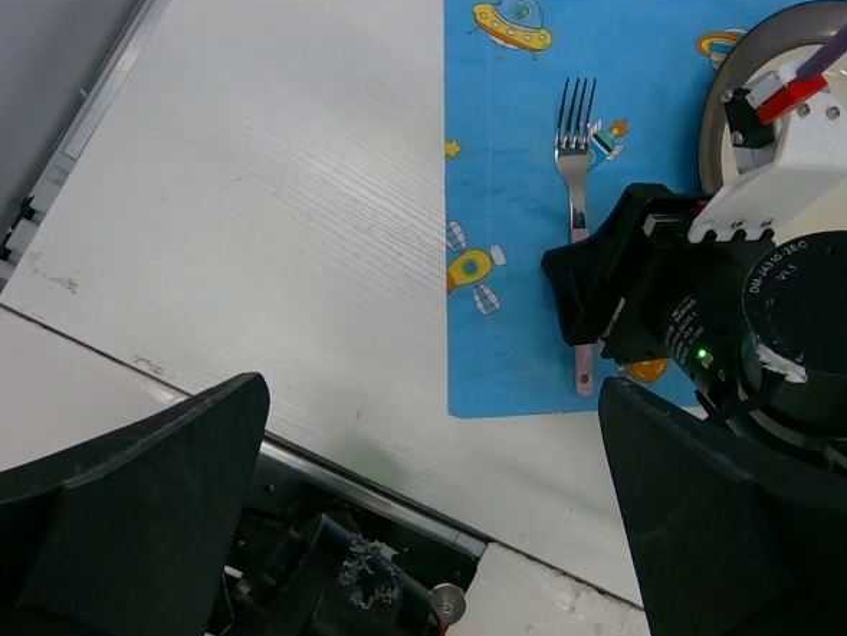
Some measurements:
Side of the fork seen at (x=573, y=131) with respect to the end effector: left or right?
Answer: right
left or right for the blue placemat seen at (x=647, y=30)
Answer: right
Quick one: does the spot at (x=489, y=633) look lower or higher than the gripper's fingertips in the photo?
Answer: lower
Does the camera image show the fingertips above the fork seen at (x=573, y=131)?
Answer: no
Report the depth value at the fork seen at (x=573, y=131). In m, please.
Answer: approx. 0.387 metres
